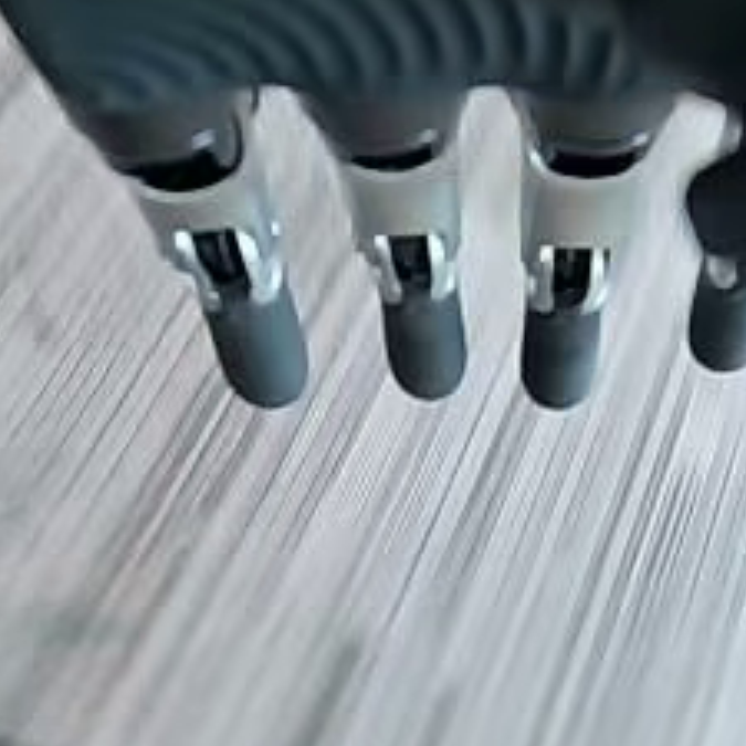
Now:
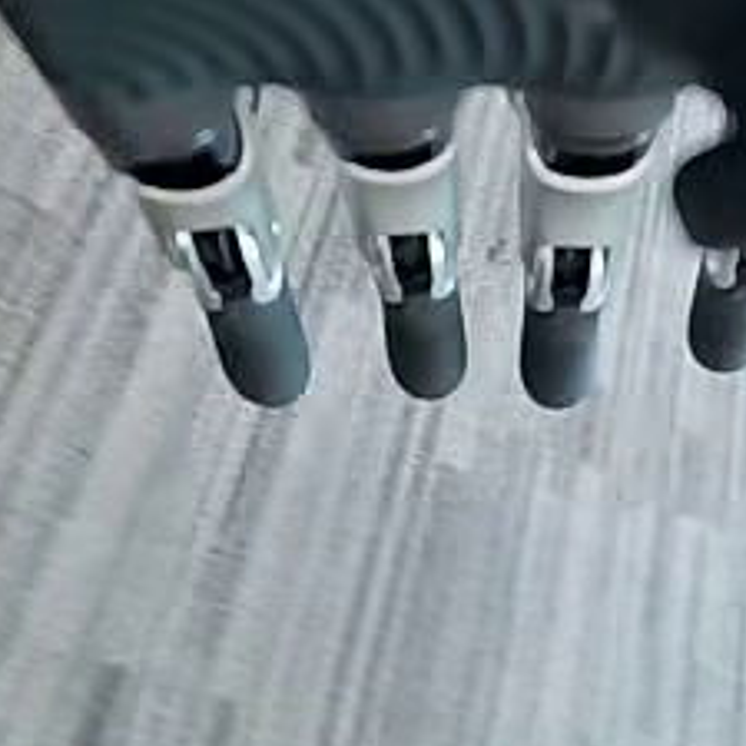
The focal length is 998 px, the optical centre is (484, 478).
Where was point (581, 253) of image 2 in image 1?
on the gripper
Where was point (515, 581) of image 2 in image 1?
[739, 606]
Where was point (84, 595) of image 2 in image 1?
[333, 567]
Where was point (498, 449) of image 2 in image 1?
[735, 468]
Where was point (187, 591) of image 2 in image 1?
[425, 575]
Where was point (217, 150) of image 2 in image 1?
on the gripper
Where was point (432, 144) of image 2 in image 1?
on the gripper
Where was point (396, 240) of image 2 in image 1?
on the gripper
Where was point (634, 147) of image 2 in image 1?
on the gripper
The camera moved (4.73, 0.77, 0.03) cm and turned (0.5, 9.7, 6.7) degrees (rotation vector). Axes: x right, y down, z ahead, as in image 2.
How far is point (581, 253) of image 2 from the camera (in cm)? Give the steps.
Match in image 1: it moves with the camera, so can't triangulate
Estimated depth: about 16.2 cm
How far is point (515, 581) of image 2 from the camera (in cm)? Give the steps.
Match in image 1: (739, 606)
Lens distortion: small
With the camera's turn undone = (739, 606) rotated by (-0.5, -9.7, -6.7) degrees = (579, 591)
Parallax in x = 579 - 515 = 64 px
Pixels from centre = 579 - 484 = 95 px
Depth = (focal length * move right - pixels from centre * move ahead) / parallax = (998 * 4.73 - 95 * 0.03) / 64 = (4720.54 - 2.85) / 64 = 4717.69 / 64 = 73.7 cm
